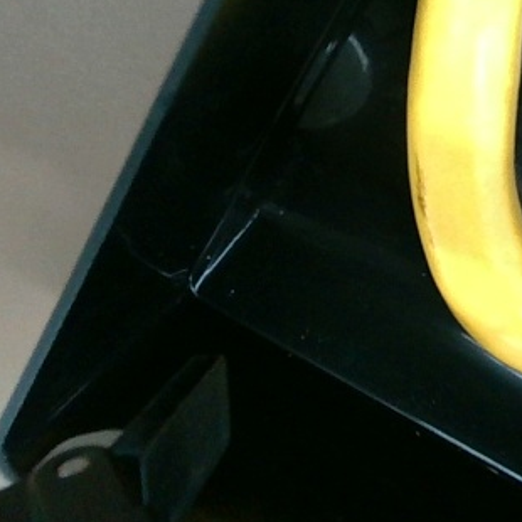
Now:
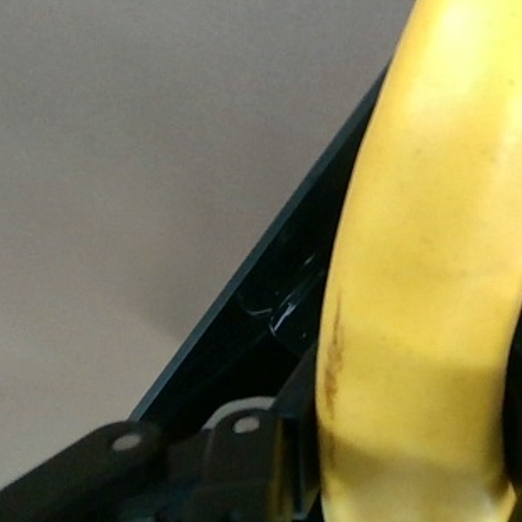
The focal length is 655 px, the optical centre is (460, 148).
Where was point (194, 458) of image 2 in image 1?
on the gripper
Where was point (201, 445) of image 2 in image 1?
on the gripper
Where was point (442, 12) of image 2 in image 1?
moved
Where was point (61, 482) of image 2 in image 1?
on the gripper
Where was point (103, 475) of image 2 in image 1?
on the gripper
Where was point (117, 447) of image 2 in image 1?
on the gripper
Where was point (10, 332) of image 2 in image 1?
out of view
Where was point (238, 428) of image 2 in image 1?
on the gripper
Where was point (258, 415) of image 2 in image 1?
on the gripper
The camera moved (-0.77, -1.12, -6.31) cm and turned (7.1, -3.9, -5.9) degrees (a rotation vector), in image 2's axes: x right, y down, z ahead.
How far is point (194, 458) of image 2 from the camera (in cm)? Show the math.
In image 1: it moves with the camera, so can't triangulate
Depth by eye ≈ 11.3 cm
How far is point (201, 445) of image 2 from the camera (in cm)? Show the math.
In image 1: it moves with the camera, so can't triangulate
Depth by eye ≈ 11.5 cm
